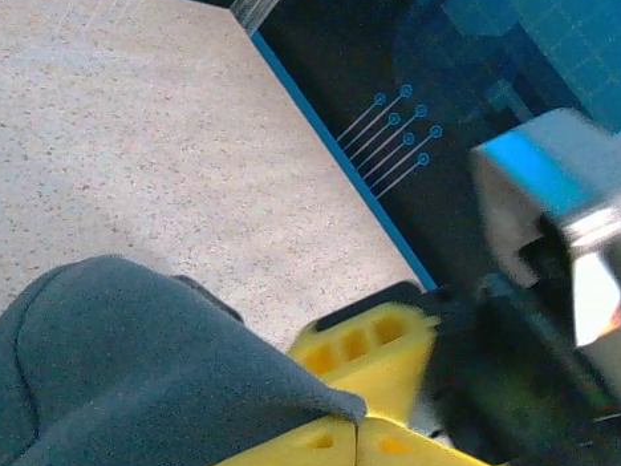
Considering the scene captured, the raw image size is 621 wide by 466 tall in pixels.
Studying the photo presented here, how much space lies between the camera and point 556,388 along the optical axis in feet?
0.435

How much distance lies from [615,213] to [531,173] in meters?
0.021

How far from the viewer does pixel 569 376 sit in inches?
5.27

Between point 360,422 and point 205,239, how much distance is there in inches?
16.75

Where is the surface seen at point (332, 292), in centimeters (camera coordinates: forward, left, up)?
(57.3, -2.5, -6.7)

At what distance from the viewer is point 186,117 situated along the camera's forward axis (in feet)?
1.919

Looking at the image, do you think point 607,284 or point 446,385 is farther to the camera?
point 446,385

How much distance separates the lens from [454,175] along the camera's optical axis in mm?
719

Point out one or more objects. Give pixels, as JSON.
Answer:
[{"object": "t-shirt", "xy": [97, 379]}]

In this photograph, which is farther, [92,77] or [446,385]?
[92,77]

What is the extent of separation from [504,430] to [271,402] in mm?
93

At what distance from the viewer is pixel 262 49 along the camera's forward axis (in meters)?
0.825

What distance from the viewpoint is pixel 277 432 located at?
92 mm

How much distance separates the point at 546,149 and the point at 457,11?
646 mm

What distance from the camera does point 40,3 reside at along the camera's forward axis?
0.538 m

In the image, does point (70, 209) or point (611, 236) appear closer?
point (611, 236)

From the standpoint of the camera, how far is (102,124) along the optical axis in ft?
1.627

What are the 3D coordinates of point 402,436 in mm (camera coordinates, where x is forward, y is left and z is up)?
(78, -14, -32)
